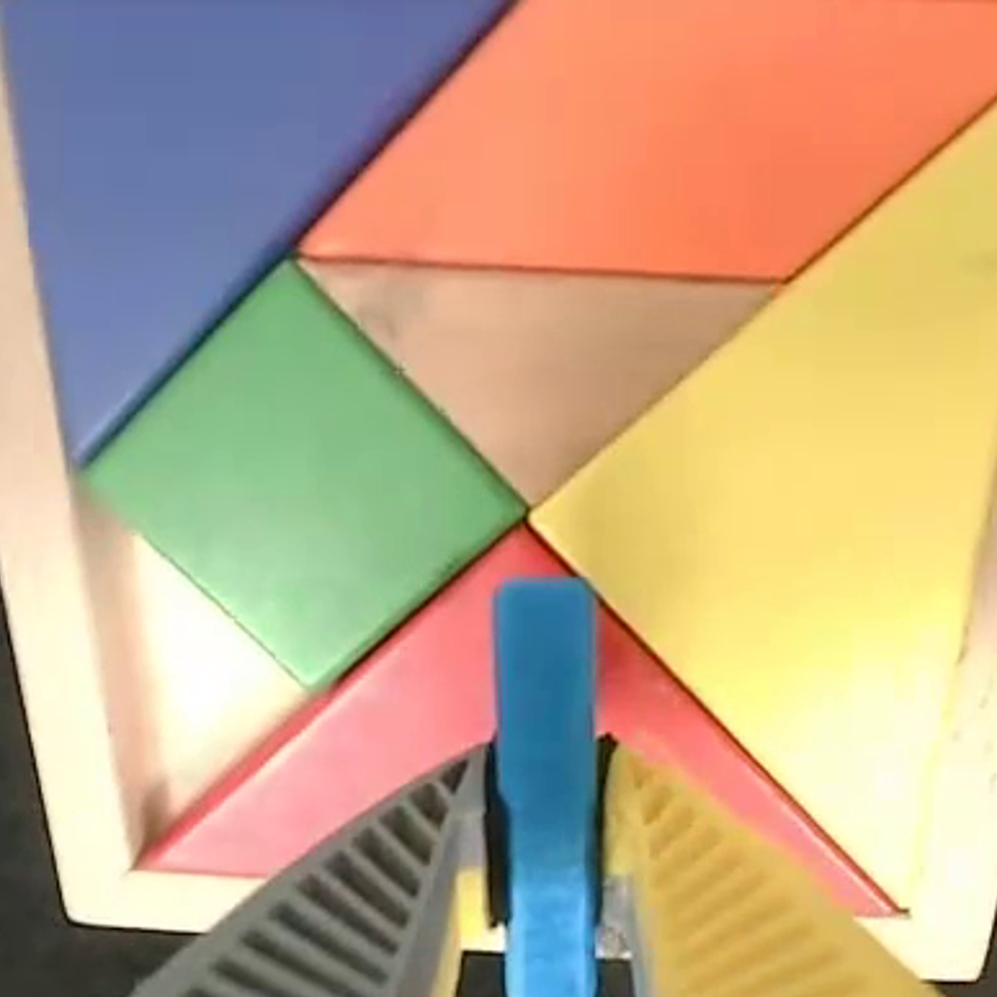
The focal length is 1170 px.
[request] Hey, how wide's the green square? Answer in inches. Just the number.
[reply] 1.5
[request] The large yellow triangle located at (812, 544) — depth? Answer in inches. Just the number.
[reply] 5.2
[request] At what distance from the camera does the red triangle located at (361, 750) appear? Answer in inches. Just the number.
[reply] 5.8
